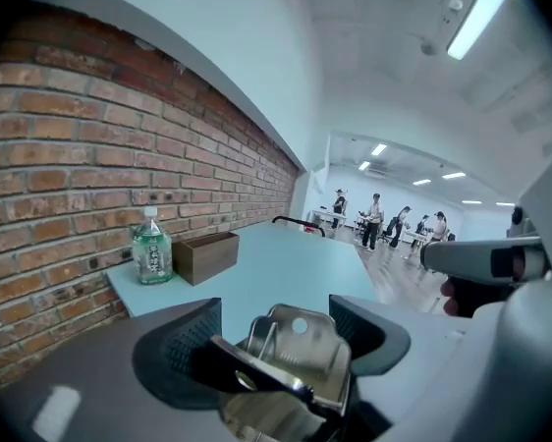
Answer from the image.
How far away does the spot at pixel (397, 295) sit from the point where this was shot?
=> ~162.7 centimeters
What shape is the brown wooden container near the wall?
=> It is a rectangular box.
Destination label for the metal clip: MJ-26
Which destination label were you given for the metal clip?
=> The metal clip's destination label is MJ-26.
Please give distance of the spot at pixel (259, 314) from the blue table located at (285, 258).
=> ~34.6 centimeters
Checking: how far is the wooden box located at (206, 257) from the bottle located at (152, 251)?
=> ~13.6 centimeters
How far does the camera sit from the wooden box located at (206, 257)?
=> ~36.5 centimeters
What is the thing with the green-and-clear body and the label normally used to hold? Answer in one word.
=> Liquid
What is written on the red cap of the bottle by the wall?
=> The bottle's cap is white, not red.
